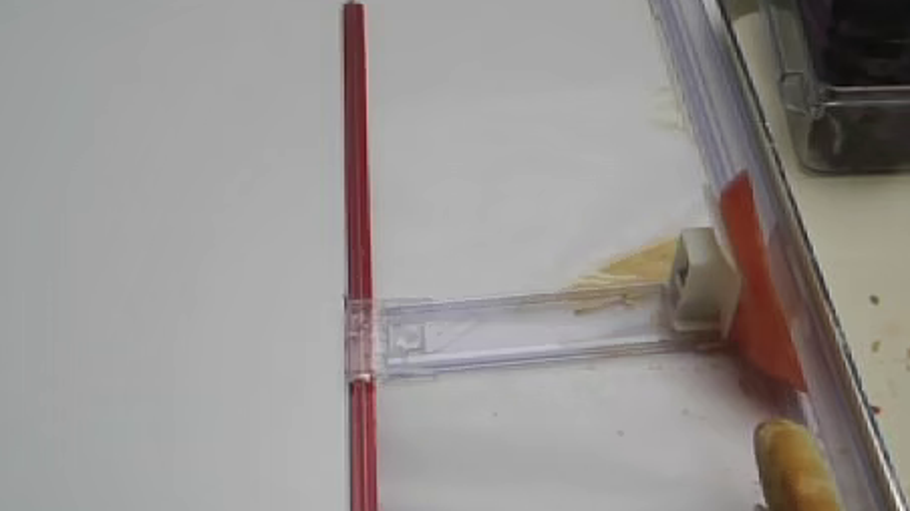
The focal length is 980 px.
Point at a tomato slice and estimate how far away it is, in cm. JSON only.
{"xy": [760, 298], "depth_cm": 36.4}
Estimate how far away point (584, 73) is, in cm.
49.2
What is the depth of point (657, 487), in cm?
36.6
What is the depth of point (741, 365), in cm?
39.5
